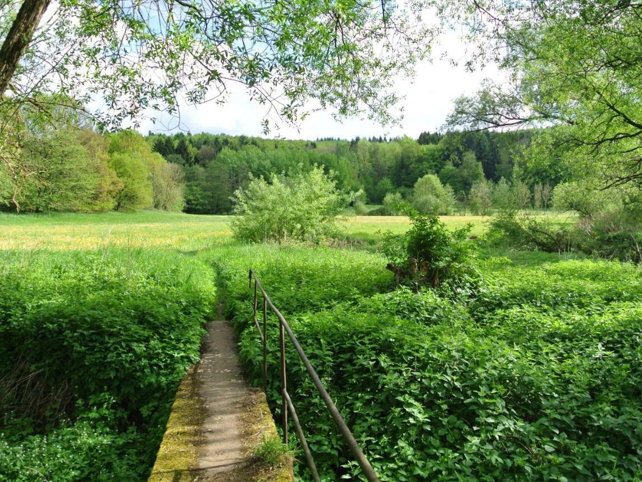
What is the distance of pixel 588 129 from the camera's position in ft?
49.4

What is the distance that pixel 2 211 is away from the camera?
40077 mm

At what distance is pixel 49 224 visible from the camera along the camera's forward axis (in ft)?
114

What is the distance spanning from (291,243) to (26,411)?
13.5m

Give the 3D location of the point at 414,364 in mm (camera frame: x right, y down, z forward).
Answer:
(1217, 1605, 5242)

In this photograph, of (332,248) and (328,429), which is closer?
(328,429)

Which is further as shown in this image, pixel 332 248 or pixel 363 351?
pixel 332 248

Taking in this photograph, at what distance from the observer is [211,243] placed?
2145 centimetres

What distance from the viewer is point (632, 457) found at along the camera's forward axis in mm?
4036

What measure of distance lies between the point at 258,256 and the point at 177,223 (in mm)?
32910

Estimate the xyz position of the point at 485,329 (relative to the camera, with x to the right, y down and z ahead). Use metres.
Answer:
(2.89, 1.56, 7.10)

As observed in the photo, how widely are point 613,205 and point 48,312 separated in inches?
1069

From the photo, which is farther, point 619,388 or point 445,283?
point 445,283

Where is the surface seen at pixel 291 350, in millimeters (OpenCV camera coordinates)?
(-443, 1618, 5982)

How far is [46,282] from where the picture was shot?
9.30 metres

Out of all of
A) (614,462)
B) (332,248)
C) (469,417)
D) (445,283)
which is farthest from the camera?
(332,248)

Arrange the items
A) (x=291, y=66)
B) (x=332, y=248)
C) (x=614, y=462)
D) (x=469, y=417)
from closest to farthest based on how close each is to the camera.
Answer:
(x=614, y=462) → (x=469, y=417) → (x=291, y=66) → (x=332, y=248)

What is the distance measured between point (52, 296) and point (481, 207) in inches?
2097

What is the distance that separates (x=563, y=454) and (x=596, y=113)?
48.5 feet

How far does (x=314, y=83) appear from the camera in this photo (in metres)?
9.03

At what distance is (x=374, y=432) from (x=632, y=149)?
53.9 ft

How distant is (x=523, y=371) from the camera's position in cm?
509

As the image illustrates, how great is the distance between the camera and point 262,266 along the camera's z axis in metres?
12.8
